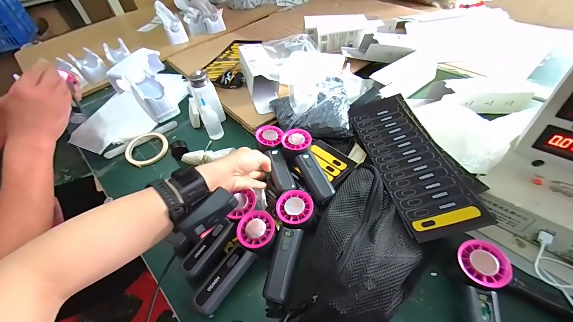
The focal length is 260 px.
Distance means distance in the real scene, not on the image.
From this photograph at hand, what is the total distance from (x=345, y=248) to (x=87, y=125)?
72.9 centimetres

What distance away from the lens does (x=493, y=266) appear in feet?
1.054

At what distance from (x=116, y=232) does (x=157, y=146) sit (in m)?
0.388

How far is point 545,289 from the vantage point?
1.115ft

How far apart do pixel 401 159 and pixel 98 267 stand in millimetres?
456

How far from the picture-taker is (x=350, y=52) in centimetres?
73.0

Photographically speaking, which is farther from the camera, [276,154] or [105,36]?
[105,36]

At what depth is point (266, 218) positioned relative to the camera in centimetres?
39.8

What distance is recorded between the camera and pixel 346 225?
37.8 centimetres

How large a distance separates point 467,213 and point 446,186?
0.051m

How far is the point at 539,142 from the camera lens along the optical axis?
0.408 m

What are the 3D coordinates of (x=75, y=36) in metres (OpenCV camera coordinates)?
(-0.954, -0.564, 1.162)

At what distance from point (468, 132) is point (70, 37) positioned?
1.559 m

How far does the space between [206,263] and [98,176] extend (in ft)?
1.183

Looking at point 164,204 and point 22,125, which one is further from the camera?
point 22,125

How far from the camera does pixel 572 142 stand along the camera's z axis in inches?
15.08

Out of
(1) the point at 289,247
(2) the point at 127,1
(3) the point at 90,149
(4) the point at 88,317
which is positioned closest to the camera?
(1) the point at 289,247

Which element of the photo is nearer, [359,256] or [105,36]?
[359,256]

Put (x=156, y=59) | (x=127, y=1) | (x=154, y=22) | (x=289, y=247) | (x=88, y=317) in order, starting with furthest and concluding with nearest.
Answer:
(x=127, y=1) > (x=154, y=22) > (x=88, y=317) > (x=156, y=59) > (x=289, y=247)

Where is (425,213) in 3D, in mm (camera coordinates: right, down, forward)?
(207, 78, 382)

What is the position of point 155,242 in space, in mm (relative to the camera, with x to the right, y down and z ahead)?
(-159, 98, 310)

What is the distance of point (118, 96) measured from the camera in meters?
0.763

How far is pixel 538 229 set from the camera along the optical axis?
362mm
